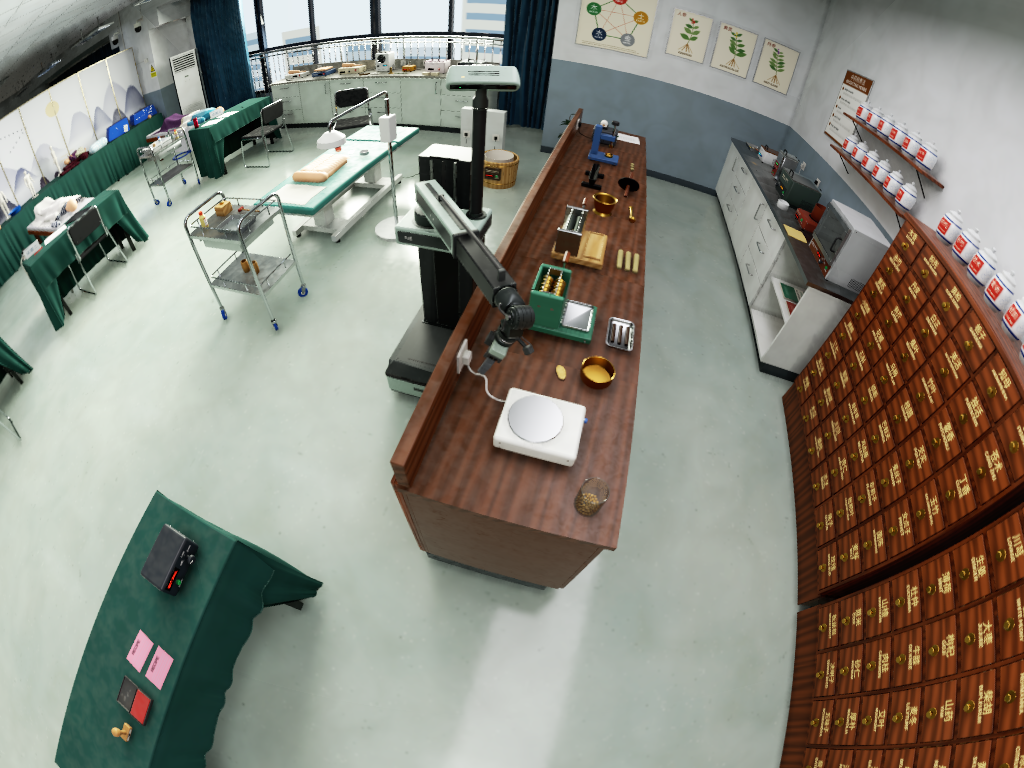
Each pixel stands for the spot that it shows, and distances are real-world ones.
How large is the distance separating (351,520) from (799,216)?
11.985ft

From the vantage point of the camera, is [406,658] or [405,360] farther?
[405,360]

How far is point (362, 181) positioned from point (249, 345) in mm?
2304

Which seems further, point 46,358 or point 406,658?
point 46,358

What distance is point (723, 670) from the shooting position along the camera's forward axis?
1.538 metres

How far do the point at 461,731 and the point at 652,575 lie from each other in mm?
1155

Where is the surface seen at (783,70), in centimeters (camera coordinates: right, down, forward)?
(300.0, -346.4, 307.9)

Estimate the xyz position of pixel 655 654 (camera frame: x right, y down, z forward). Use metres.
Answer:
(0.664, 1.252, 1.606)

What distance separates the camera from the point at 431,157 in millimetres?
1742

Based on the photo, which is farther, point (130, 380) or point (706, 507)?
point (130, 380)

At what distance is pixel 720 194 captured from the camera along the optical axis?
423.6 cm

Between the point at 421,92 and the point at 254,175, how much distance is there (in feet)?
8.045

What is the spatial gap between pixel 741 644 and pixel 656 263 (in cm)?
297.8

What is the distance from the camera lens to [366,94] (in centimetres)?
421.9

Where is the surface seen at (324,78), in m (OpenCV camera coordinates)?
(-2.727, -4.443, 4.614)

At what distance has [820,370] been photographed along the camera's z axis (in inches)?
84.12

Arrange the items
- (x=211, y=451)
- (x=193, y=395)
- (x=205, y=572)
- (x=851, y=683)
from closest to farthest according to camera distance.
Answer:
(x=205, y=572)
(x=851, y=683)
(x=211, y=451)
(x=193, y=395)

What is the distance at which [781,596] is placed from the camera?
1762 millimetres

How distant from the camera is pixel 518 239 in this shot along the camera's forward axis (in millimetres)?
1862

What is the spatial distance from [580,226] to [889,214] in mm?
2332

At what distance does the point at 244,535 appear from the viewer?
1.779 metres

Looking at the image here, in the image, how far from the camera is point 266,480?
1983mm

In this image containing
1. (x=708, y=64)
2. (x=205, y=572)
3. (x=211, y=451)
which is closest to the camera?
(x=205, y=572)
